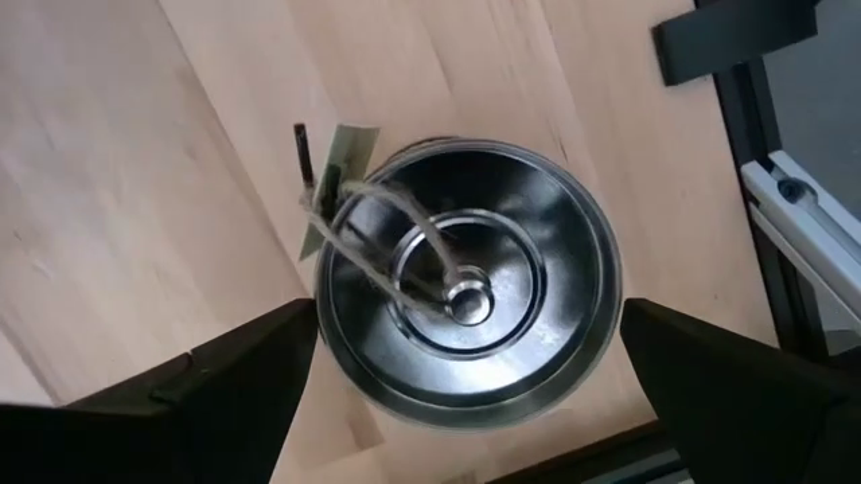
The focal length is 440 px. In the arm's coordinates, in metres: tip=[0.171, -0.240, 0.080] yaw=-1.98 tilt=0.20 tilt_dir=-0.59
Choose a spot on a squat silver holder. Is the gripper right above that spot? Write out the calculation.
Squat silver holder: pixel (464, 284)
Going straight down, the gripper lands at: (474, 322)
Gap right in the picture ~ -0.003 m
Gap up in the picture ~ 0.012 m
Picture right, in the arm's axes = (cos(yaw), sin(yaw)) = (cos(-1.98), sin(-1.98)) = (-0.398, -0.917)
Picture up, in the arm's axes = (-sin(yaw), cos(yaw)) = (0.917, -0.398)
Move = gap right * picture right + gap up * picture up = -0.003 * (-0.398, -0.917) + 0.012 * (0.917, -0.398) = (0.012, -0.002) m
Target = tip + move = (0.171, -0.240) + (0.012, -0.002) = (0.183, -0.242) m
Distance to move = sqrt(0.012**2 + (-0.002)**2) = 0.012 m
Lined up (within 0.02 m)? 0.012 < 0.02, so yes
